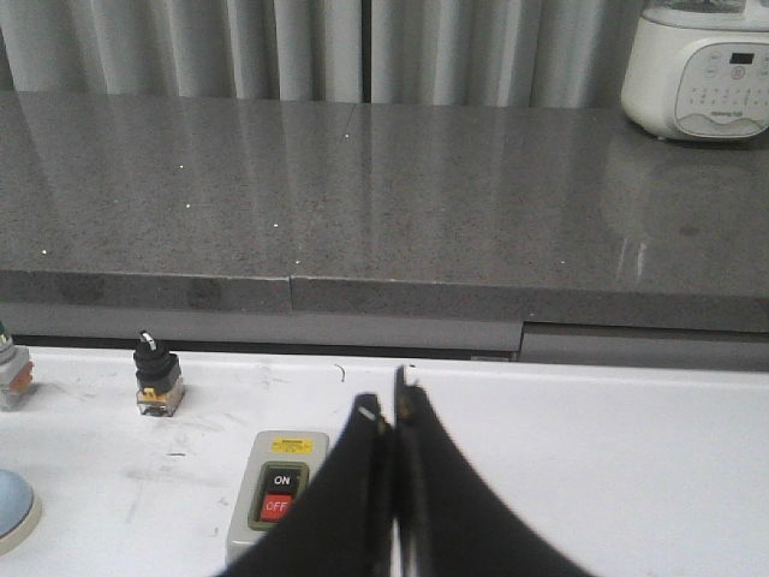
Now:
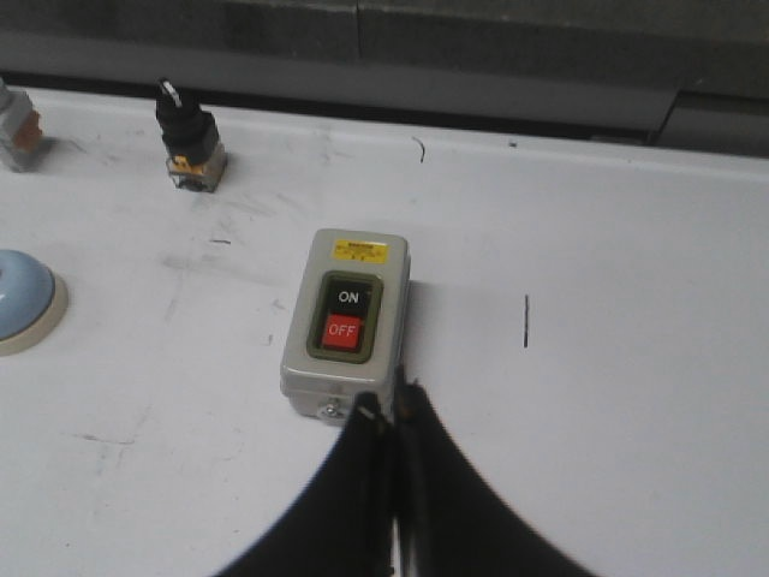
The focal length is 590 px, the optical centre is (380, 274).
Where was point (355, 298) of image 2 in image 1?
[287, 481]
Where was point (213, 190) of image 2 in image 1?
[172, 414]
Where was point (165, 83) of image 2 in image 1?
[144, 334]
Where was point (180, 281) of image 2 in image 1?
[141, 490]
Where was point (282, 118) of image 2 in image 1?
[232, 356]
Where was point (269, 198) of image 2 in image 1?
[219, 418]
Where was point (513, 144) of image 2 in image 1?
[413, 365]
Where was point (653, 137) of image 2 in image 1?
[516, 355]
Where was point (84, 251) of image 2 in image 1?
[59, 471]
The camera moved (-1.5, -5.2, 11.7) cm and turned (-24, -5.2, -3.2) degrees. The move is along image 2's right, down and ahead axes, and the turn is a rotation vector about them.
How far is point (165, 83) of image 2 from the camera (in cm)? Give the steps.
Match in image 1: (144, 334)
Lens distortion: small
Corrected for the turn = (144, 334) rotated by (24, 5.2, 3.2) degrees = (199, 70)
Parallax in x = 199 - 165 = 34 px
Pixels from centre = 199 - 380 = -181 px
Depth = (focal length * move right - pixels from centre * move ahead) / parallax = (590 * (-1.5) - (-181) * 11.7) / 34 = (-885 - (-2117.7)) / 34 = 1232.7 / 34 = 36.3 cm
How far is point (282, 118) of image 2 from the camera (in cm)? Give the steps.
Match in image 1: (232, 356)
Lens distortion: small
Corrected for the turn = (232, 356) rotated by (24, 5.2, 3.2) degrees = (287, 97)
Parallax in y = 97 - 118 = -21 px
Pixels from centre = 97 - 274 = -177 px
Depth = (focal length * move down - pixels from centre * move ahead) / parallax = (590 * (-5.2) - (-177) * 11.7) / (-21) = (-3068 - (-2070.9)) / (-21) = -997.1 / (-21) = 47.5 cm
